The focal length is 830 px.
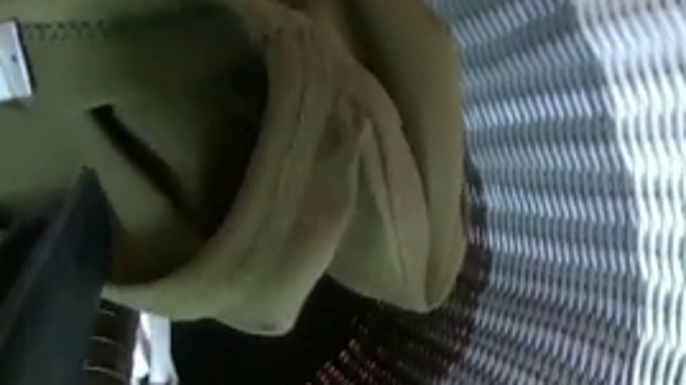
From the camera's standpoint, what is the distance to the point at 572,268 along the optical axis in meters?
0.551

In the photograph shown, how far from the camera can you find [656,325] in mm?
493

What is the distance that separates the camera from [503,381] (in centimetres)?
59.7

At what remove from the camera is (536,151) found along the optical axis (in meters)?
0.545

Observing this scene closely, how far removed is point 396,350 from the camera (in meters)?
0.655

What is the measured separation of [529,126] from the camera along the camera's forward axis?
54.1cm
